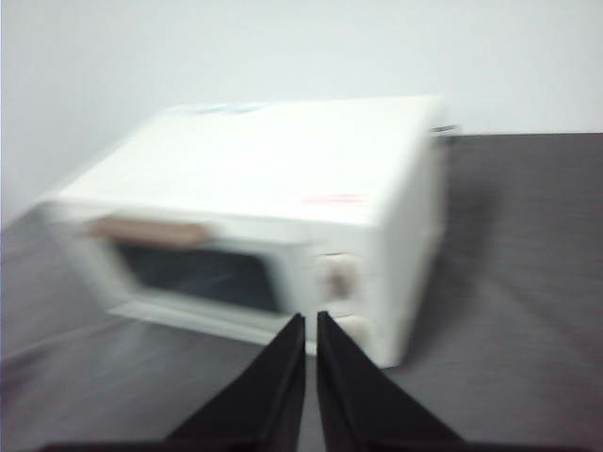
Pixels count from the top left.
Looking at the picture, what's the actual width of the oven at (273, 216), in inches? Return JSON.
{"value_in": 10.7}

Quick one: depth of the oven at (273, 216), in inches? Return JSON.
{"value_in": 12.8}

